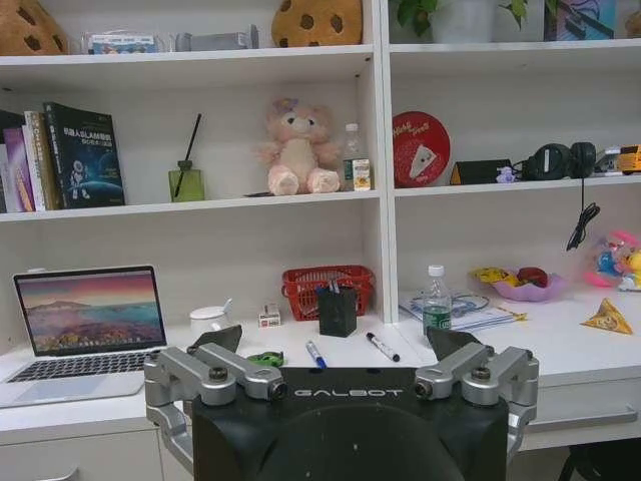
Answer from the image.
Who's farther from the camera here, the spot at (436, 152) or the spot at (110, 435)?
spot at (436, 152)
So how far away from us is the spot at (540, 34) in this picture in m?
1.152
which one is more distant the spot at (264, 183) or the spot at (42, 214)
spot at (264, 183)
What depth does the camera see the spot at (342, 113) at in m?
1.166
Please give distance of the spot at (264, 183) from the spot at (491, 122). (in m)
0.726
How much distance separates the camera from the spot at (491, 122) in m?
1.212
